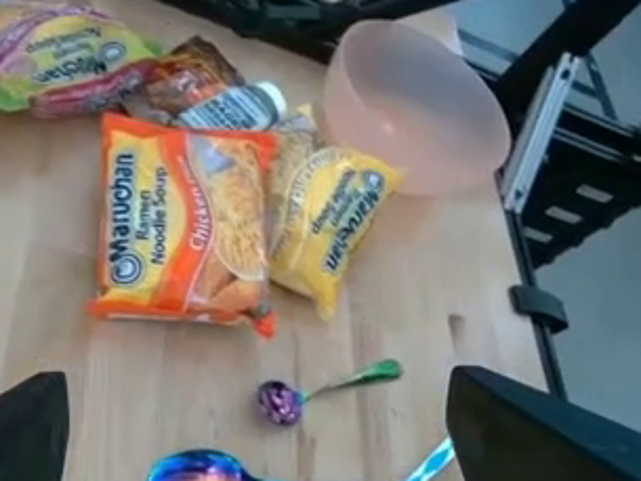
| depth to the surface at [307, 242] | 47.6 cm. |
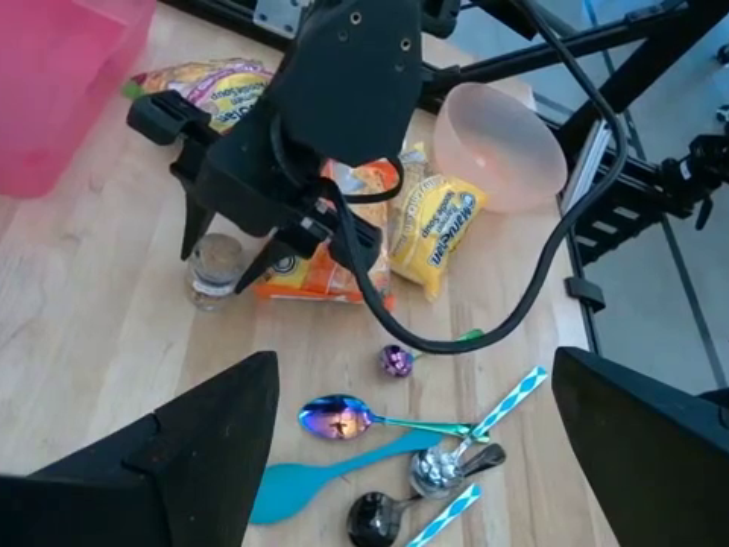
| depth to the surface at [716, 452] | 6.2 cm. |
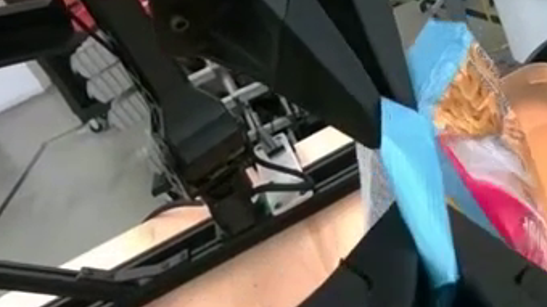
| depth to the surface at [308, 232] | 55.8 cm. |
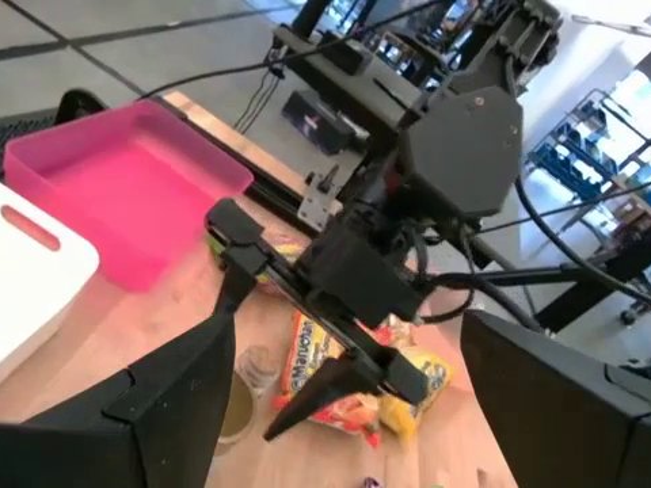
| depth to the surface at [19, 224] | 35.1 cm. |
